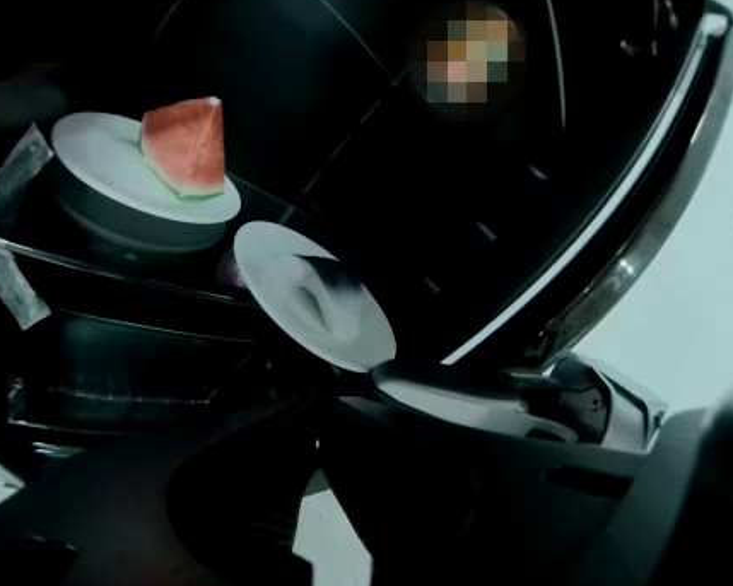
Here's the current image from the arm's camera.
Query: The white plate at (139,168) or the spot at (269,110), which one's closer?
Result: the white plate at (139,168)
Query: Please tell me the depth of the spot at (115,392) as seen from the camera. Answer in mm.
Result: 265 mm
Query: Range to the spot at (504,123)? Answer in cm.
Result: 21.3 cm
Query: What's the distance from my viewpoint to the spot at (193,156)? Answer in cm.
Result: 12.6 cm
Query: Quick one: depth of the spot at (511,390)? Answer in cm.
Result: 11.4 cm
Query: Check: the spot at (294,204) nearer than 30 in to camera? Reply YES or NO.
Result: YES
